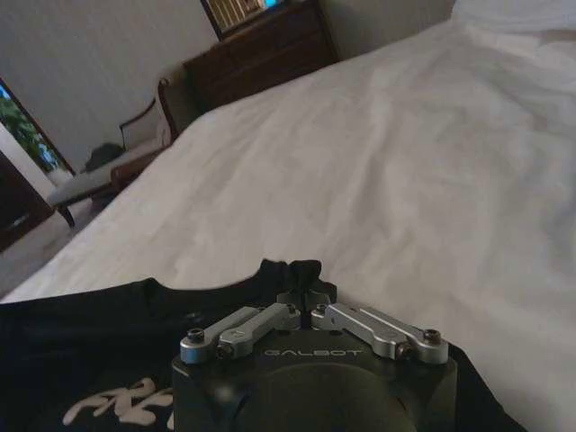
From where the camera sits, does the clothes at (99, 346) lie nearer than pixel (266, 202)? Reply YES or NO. YES
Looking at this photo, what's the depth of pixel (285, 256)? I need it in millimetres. 390 mm
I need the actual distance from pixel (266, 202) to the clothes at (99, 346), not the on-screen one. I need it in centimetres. 27.6 cm
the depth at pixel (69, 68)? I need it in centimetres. 342.3 cm
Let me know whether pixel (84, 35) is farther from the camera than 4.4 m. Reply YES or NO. NO
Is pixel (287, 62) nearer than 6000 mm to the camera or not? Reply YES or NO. YES
